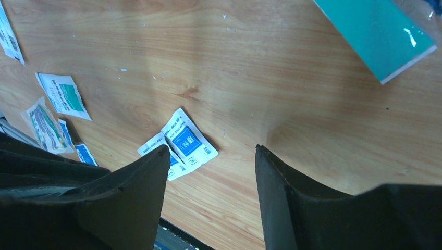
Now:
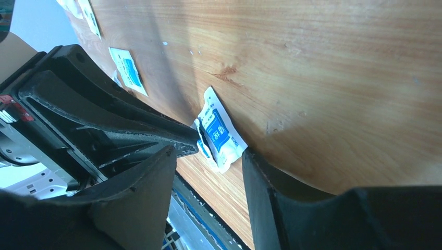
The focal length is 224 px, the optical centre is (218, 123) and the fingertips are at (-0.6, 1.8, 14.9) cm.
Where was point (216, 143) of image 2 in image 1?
[184, 151]
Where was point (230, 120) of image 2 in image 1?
[198, 130]
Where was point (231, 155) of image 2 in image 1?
[202, 158]
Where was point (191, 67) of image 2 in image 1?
[153, 89]
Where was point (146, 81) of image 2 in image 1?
[90, 105]
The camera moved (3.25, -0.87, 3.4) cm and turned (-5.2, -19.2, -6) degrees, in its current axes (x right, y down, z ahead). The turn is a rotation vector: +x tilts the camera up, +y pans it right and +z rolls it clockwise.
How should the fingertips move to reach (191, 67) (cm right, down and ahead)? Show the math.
In image 1: (153, 89)
Lens distortion: small
Without the rotation = (153, 89) rotated by (5.2, 19.2, 6) degrees = (234, 67)
Parallax in x = 234 - 191 = 43 px
Pixels from centre = 234 - 218 = 16 px
Depth = (focal length × move right - pixels from centre × move ahead) / parallax = (224 × 3.25 - 16 × 3.4) / 43 = (728 - 54.4) / 43 = 673.6 / 43 = 15.7 cm
Right of the camera = (x - centre x) × depth / focal length = (191 - 218) × 15.7 / 224 = -1.9 cm
Down from the camera = (y - centre y) × depth / focal length = (67 - 123) × 15.7 / 224 = -3.9 cm
From the fingertips = (right, down, depth) - fingertips = (-1.9, -3.9, 15.7) - (-0.6, 1.8, 14.9) = (-1.3, -5.7, 0.8) cm
Between the fingers? no
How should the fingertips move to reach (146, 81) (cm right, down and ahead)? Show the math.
In image 1: (90, 105)
Lens distortion: small
Without the rotation = (90, 105) rotated by (5.2, 19.2, 6) degrees = (178, 79)
Parallax in x = 178 - 146 = 32 px
Pixels from centre = 178 - 218 = -40 px
Depth = (focal length × move right - pixels from centre × move ahead) / parallax = (224 × 3.25 - (-40) × 3.4) / 32 = (728 - (-136)) / 32 = 864 / 32 = 27.0 cm
Right of the camera = (x - centre x) × depth / focal length = (146 - 218) × 27.0 / 224 = -8.7 cm
Down from the camera = (y - centre y) × depth / focal length = (81 - 123) × 27.0 / 224 = -5.1 cm
From the fingertips = (right, down, depth) - fingertips = (-8.7, -5.1, 27.0) - (-0.6, 1.8, 14.9) = (-8.1, -6.9, 12.1) cm
Between the fingers? no
